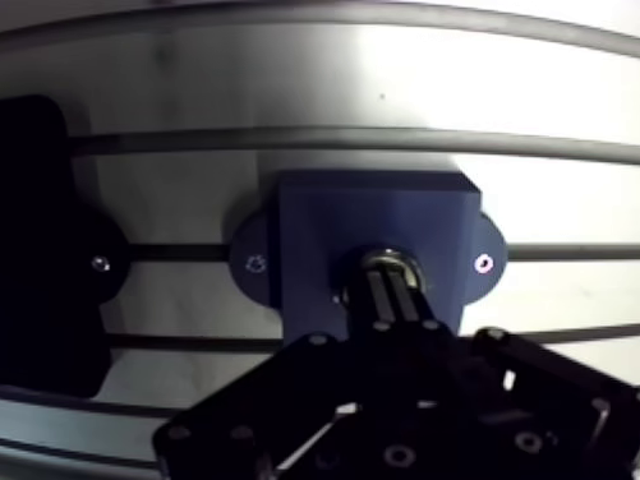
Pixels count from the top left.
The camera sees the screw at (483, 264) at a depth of 0.205 m.
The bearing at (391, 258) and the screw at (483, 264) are 0.052 m apart.
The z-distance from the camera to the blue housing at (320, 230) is 0.179 m.
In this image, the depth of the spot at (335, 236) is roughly 0.180 m.
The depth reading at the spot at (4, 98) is 0.173 m.
